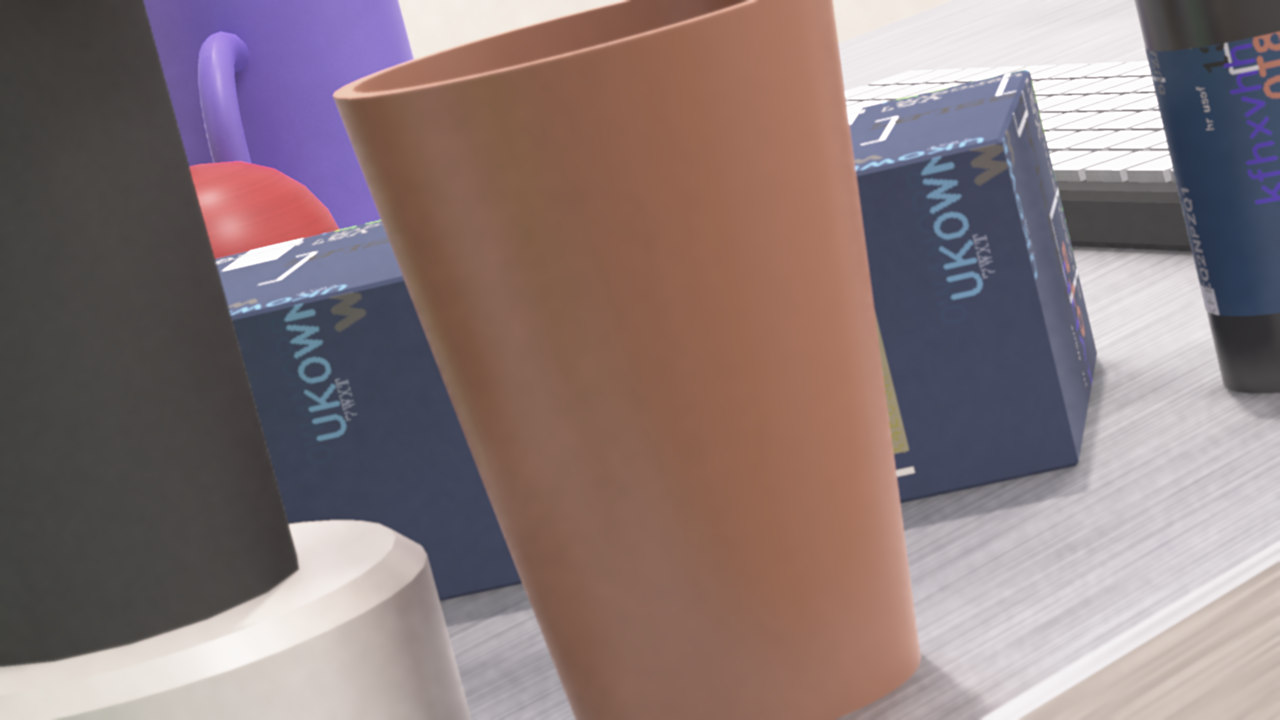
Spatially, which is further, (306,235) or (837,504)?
(306,235)

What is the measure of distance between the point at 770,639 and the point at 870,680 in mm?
19

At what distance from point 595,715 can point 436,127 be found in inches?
3.69

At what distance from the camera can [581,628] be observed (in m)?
0.55

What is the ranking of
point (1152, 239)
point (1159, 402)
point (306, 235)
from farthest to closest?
point (306, 235), point (1152, 239), point (1159, 402)

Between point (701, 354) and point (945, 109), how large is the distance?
0.20 m

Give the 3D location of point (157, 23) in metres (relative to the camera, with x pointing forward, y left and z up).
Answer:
(1.042, 0.134, 0.094)

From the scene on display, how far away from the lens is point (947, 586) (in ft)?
2.00

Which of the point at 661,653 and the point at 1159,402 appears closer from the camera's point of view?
the point at 661,653

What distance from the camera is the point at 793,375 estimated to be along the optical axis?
54.0 cm

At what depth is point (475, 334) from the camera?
0.54 meters

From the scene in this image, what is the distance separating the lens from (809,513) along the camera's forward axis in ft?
1.78

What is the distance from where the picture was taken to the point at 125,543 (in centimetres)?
55.5

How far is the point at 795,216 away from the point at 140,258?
0.321 ft

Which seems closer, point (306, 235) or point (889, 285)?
point (889, 285)

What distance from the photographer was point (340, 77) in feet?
3.43

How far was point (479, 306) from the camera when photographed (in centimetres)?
53.9

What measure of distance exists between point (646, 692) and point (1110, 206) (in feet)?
1.17

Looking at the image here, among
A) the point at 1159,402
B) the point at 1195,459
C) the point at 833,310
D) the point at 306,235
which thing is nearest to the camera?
the point at 833,310

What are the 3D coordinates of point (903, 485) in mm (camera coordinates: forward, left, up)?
(677, -48, -23)

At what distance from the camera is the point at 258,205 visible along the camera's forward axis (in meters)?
0.95

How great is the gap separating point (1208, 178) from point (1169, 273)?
0.15 m

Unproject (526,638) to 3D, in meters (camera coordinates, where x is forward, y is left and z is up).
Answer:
(0.650, 0.020, -0.048)
